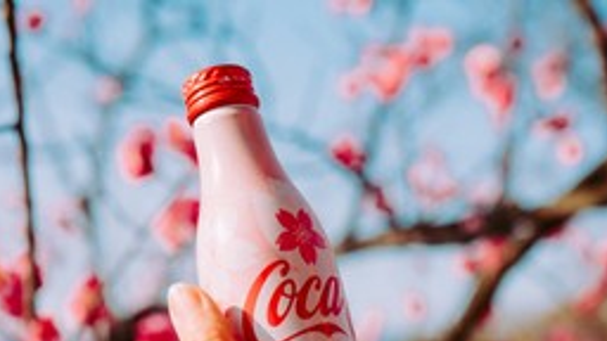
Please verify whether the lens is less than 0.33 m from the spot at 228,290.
Nope
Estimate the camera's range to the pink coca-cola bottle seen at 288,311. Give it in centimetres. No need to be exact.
Seen from the camera, the pink coca-cola bottle seen at 288,311 lies at a depth of 64 cm.
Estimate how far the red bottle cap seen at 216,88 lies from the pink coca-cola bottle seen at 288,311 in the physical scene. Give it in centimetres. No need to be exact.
The estimated distance from the red bottle cap seen at 216,88 to the pink coca-cola bottle seen at 288,311 is 9 cm.
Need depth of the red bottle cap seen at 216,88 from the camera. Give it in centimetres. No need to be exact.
Along the camera's viewing axis, the red bottle cap seen at 216,88 is 65 cm out.
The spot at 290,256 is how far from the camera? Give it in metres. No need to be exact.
Measured from the camera, the spot at 290,256 is 0.65 m away.
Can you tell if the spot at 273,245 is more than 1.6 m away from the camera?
Nope
